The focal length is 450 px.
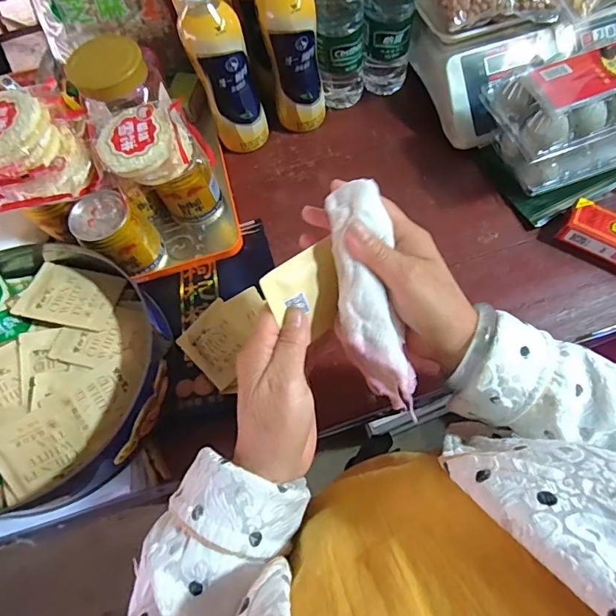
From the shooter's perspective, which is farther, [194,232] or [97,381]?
[194,232]

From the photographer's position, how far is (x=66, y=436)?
40.6 cm

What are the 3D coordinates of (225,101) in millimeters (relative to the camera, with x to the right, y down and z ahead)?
(-88, -227, 468)

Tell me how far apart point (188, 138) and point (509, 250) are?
1.166 ft

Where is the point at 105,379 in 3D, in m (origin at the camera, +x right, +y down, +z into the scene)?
(-0.179, 0.060, 0.429)

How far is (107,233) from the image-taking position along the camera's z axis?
43.6 cm

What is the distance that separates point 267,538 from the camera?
0.27 metres

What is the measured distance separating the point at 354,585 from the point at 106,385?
297 mm

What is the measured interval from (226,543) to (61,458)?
0.697 feet

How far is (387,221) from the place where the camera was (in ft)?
0.98

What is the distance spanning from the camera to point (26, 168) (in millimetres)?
382

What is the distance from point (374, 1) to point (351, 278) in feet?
1.16

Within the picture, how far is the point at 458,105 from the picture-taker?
0.48 meters

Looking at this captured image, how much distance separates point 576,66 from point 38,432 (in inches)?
22.63

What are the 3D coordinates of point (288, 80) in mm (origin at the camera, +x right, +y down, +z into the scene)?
(-21, -257, 474)

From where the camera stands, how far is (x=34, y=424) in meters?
0.39

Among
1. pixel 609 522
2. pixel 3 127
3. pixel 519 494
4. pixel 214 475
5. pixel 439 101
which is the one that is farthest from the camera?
pixel 439 101

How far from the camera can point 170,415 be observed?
0.44 metres

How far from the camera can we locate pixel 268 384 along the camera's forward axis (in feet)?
0.91

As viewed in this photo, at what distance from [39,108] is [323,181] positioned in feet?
0.94

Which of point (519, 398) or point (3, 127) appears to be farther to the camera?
point (3, 127)

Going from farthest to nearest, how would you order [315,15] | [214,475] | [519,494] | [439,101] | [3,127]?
[439,101], [315,15], [3,127], [214,475], [519,494]

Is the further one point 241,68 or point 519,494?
point 241,68
